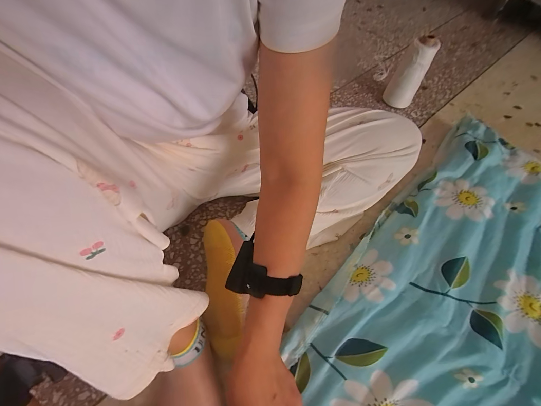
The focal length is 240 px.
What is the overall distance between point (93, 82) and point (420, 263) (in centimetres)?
50.3

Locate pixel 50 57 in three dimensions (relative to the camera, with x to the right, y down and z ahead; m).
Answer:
(-0.134, -0.088, 0.148)

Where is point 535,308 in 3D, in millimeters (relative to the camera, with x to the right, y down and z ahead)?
(422, 168, 389)

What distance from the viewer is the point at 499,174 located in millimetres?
528

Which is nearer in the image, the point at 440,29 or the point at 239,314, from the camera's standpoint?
the point at 239,314

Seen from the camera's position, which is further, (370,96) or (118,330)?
(370,96)

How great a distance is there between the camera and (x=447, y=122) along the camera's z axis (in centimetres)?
66.6

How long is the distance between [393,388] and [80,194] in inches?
16.64

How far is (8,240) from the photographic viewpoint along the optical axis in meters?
0.127

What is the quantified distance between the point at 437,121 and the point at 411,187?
259 mm

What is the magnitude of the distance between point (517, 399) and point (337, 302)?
10.30 inches

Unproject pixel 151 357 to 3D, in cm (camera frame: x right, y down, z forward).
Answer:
(-12.5, 16.4, 25.8)

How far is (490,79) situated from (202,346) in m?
1.129

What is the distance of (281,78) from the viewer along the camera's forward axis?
20.8 centimetres

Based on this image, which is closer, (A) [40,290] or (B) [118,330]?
(A) [40,290]

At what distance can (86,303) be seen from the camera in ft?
0.573

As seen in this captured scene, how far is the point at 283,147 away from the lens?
253 mm

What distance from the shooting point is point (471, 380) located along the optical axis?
33.9cm

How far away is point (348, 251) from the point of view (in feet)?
1.578

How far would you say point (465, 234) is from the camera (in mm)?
449

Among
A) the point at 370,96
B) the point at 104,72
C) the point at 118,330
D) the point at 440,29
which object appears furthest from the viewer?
the point at 440,29

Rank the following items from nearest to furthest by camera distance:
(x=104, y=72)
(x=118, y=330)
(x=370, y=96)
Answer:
(x=104, y=72) → (x=118, y=330) → (x=370, y=96)

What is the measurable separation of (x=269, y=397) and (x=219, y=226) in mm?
246
